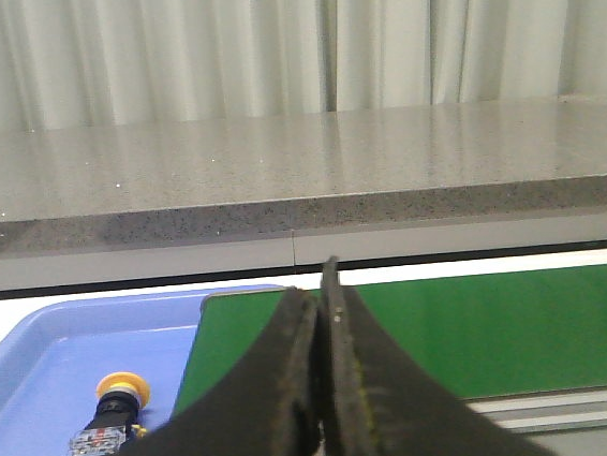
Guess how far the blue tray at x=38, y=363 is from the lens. ~0.490 m
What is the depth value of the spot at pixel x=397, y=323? ~0.387 m
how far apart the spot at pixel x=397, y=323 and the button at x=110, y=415 ~0.209 m
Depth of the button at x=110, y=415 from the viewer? ~0.375 m
